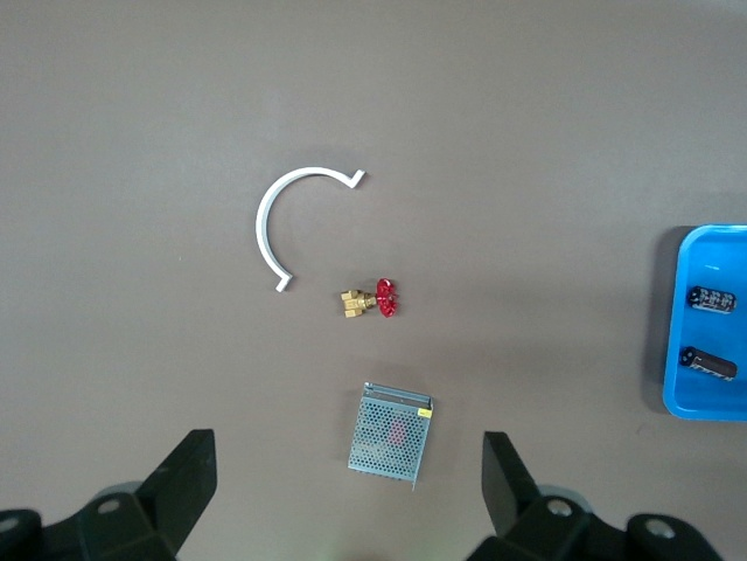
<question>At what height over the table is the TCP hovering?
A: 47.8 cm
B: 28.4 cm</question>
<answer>A</answer>
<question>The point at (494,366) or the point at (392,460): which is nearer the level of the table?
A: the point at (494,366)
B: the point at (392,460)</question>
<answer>A</answer>
